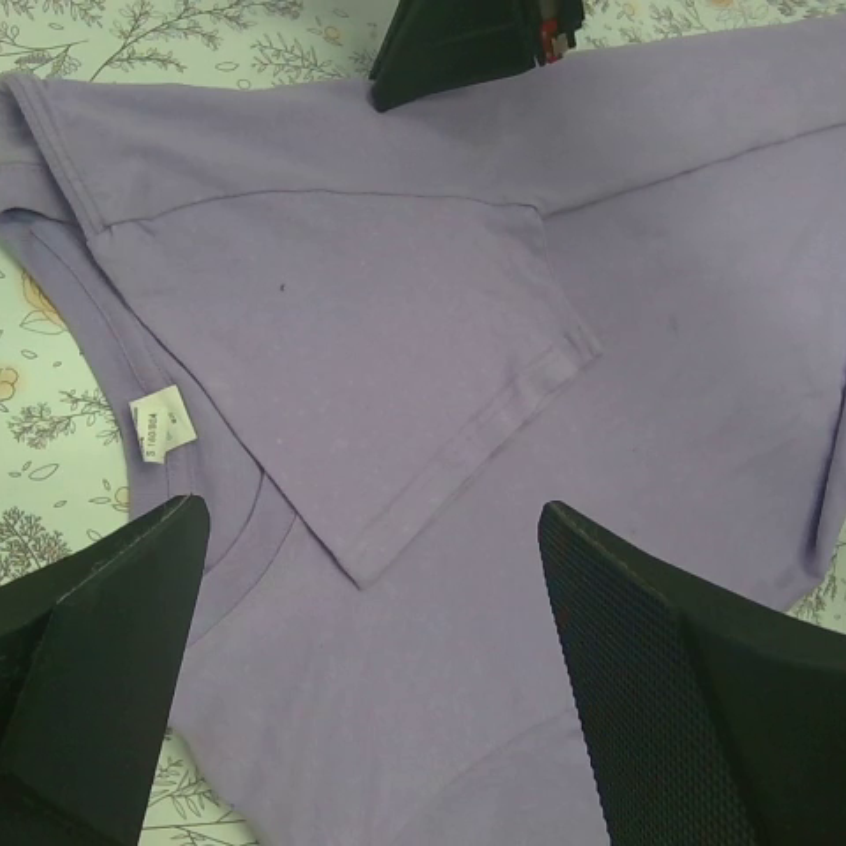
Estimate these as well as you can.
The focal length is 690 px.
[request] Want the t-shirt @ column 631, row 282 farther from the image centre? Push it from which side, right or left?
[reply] left
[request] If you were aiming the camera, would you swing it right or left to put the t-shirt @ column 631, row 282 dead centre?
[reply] right
